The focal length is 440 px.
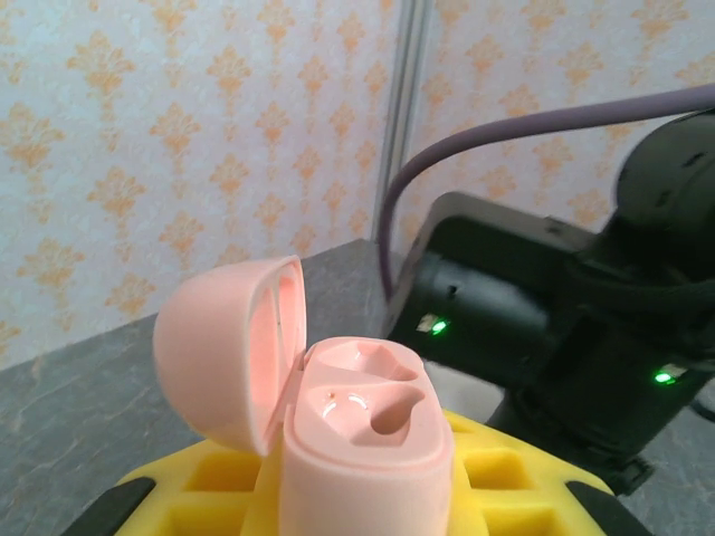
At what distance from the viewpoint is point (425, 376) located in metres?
0.070

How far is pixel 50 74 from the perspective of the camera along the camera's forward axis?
1.253 feet

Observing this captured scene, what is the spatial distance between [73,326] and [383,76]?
584 millimetres

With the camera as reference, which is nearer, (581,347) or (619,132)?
(581,347)

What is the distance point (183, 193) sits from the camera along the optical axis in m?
0.524

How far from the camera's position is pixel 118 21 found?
40.7 centimetres

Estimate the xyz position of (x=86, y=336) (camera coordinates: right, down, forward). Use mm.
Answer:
(-298, 76, 490)

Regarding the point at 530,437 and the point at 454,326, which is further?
the point at 530,437

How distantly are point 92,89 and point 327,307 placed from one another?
36.5cm

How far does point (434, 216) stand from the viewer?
0.565 ft

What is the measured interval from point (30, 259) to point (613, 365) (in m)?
0.484

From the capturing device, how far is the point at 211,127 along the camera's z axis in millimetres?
522

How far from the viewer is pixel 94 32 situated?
39.5 cm

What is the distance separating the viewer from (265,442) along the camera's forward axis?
0.058 m

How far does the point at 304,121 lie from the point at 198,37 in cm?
19.3

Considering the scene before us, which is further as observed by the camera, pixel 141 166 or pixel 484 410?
pixel 141 166

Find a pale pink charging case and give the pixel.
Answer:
[363, 448]

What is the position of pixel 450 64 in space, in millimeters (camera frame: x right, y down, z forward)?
(160, -333, 710)
